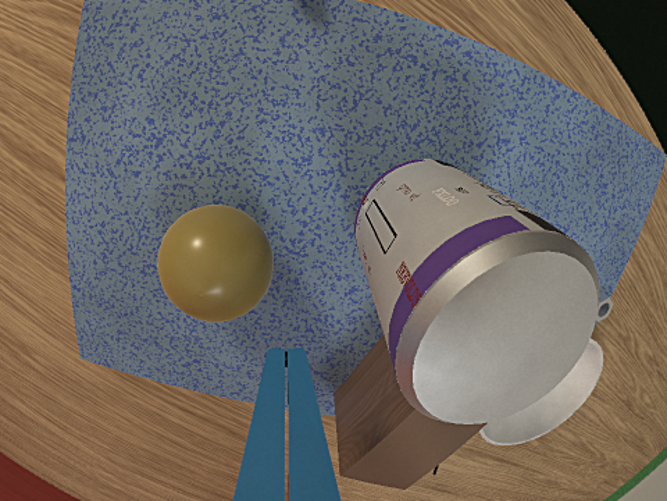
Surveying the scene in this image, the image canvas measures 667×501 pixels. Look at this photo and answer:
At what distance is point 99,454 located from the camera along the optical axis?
0.280 metres

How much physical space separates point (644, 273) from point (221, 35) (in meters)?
0.349

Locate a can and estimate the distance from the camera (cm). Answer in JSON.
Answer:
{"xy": [471, 292], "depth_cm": 9.0}

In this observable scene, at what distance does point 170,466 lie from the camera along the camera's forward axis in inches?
11.27

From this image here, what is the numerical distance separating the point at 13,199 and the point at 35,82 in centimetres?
7.9

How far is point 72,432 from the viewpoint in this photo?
0.871ft

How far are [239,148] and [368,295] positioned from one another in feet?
0.366

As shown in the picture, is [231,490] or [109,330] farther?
[231,490]

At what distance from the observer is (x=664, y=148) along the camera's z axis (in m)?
0.628

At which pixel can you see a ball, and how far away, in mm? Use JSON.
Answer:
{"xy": [216, 263], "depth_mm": 143}

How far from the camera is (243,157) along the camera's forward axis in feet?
0.586

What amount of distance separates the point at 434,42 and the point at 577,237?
0.156 meters

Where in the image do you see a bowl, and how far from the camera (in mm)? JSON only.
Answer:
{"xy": [550, 404], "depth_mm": 270}

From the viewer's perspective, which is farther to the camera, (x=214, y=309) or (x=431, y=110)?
(x=431, y=110)

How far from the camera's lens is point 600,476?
1.291 feet

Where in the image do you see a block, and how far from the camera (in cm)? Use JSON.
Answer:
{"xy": [388, 427], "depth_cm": 17.4}

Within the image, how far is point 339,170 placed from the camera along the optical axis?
185mm

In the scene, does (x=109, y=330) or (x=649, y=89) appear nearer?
(x=109, y=330)

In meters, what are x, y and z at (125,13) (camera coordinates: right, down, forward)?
(-0.103, -0.123, 0.140)

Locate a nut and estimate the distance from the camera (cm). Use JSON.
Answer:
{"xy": [605, 306], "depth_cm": 23.4}

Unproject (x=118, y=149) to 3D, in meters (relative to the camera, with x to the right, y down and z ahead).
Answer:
(-0.115, -0.055, 0.169)

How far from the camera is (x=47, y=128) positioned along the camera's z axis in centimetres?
15.9
